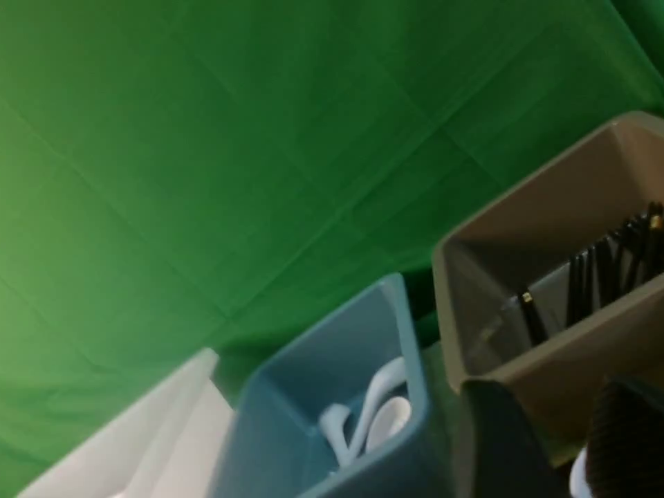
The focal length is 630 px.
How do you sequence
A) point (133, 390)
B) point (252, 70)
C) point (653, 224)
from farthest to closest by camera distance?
point (133, 390) > point (252, 70) > point (653, 224)

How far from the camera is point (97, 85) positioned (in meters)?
0.67

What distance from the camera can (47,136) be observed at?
696 mm

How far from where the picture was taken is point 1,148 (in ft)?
2.33

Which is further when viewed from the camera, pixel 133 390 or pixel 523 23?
pixel 133 390

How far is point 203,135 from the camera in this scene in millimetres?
667

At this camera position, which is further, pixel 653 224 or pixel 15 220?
pixel 15 220

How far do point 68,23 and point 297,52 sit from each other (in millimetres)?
243

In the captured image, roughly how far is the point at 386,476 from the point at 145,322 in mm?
454

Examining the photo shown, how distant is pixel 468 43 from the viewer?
60.0cm

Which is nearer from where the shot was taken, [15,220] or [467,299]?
[467,299]

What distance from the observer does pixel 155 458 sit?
1.773ft

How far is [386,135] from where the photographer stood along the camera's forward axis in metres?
0.64

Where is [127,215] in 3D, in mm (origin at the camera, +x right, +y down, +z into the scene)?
(-233, -38, 712)

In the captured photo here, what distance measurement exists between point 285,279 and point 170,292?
14.2cm

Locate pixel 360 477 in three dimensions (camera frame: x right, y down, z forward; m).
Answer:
(0.017, 0.141, 0.385)

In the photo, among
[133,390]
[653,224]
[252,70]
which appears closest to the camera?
[653,224]

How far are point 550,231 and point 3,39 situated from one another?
1.956 ft

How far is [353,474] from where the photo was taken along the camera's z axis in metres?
0.39

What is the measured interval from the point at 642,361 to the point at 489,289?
233 mm

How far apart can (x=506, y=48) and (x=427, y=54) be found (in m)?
0.07

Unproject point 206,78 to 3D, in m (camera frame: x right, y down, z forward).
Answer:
(-0.129, -0.175, 0.647)

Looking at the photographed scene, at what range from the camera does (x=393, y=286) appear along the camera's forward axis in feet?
2.08
